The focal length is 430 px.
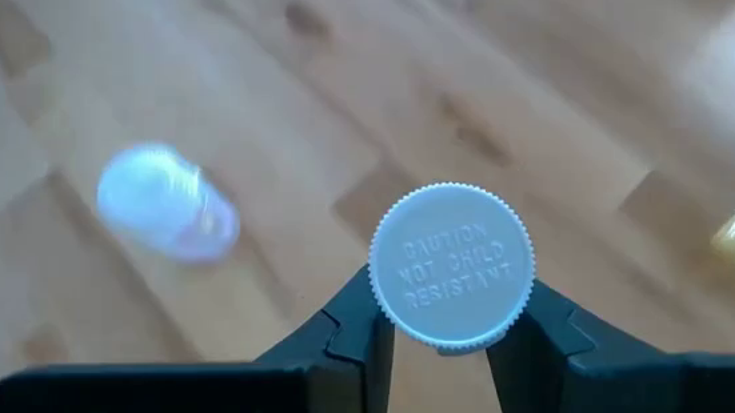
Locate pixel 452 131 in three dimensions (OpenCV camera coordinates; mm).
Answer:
(45, -40, 225)

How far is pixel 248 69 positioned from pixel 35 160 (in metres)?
0.125

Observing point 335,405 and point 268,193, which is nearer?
point 335,405

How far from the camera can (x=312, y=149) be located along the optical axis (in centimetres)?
22.9

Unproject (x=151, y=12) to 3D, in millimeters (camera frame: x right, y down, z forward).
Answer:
(-134, -120, 273)

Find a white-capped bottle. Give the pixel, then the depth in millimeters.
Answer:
[450, 267], 68 millimeters

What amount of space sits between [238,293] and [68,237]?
0.096 metres

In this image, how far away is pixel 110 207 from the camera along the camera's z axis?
0.159 metres

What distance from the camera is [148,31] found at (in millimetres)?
268

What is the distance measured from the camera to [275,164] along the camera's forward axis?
229mm

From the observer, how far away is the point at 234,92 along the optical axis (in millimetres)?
246

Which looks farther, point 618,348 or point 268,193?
point 268,193

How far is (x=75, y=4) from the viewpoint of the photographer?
281 millimetres

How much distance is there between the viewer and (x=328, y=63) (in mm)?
246

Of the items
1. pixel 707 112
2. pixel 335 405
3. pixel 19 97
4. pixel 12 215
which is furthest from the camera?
pixel 19 97

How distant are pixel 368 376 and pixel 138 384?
3.7cm

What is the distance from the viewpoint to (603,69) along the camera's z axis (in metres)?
0.227

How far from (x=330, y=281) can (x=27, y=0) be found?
0.272 m
